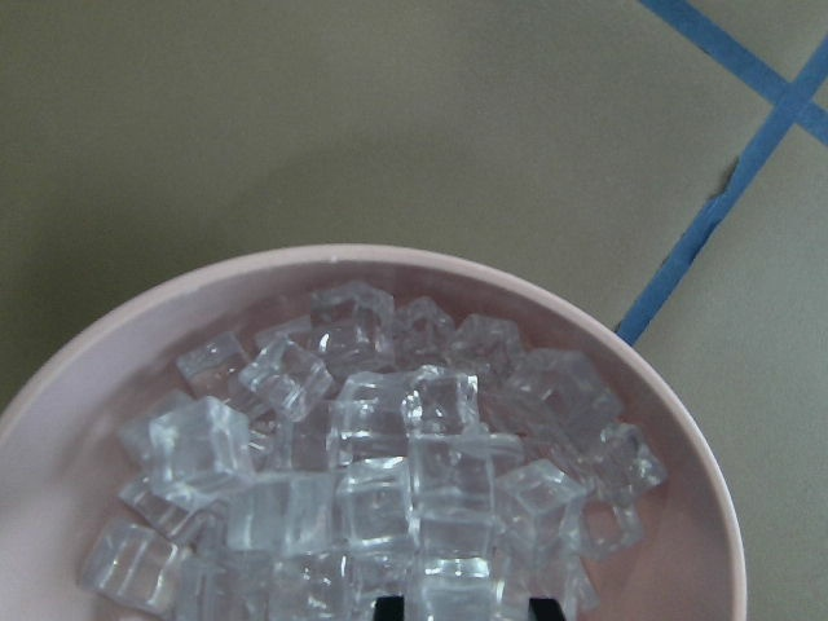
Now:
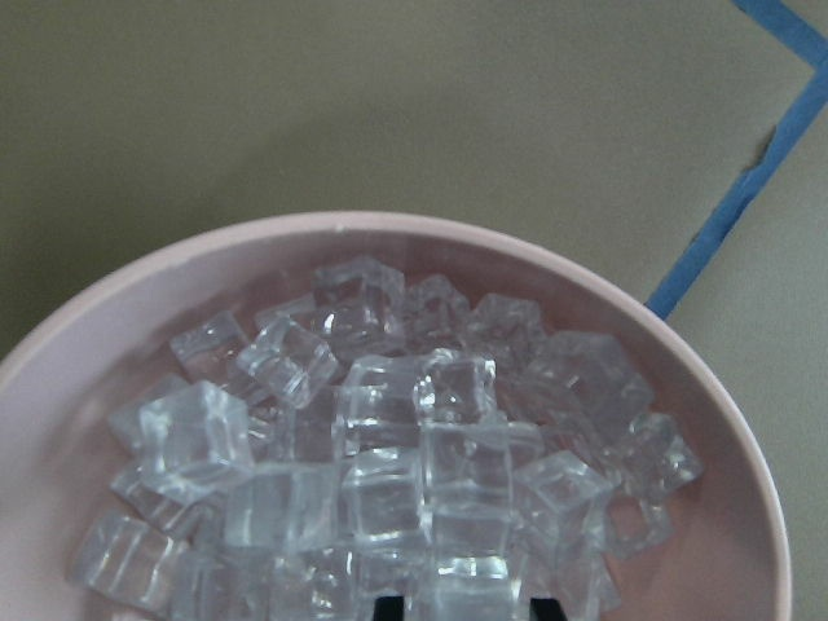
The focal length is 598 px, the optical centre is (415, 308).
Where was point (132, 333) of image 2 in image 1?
[143, 352]
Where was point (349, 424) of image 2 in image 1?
[343, 436]
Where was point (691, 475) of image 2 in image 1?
[657, 480]
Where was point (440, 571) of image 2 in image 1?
[427, 571]
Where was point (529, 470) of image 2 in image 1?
[510, 477]
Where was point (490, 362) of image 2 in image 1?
[473, 378]
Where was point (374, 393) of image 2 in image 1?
[366, 407]
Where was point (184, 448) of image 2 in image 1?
[190, 459]
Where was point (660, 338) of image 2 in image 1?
[620, 355]
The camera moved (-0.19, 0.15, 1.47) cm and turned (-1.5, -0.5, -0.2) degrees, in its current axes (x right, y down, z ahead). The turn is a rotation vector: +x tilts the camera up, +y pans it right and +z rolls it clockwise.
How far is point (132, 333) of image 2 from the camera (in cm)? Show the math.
Match in image 1: (143, 352)
Lens distortion: small
With the camera's turn undone = (143, 352) rotated by (1.5, 0.5, 0.2) degrees = (150, 335)
Shift in x = 150 - 132 = 18 px
Pixels from centre = 150 - 415 = -265 px
Depth = (focal length * move right - pixels from centre * move ahead) / shift = (598 * (-0.19) - (-265) * 1.47) / 18 = (-113.62 - (-389.55)) / 18 = 275.93 / 18 = 15.3 cm
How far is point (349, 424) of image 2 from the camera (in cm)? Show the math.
Match in image 1: (343, 436)
Lens distortion: small
With the camera's turn undone = (343, 436) rotated by (1.5, 0.5, 0.2) degrees = (348, 419)
Shift in y = 419 - 424 = -5 px, too small to triangulate
Depth by eye ≈ 17.1 cm
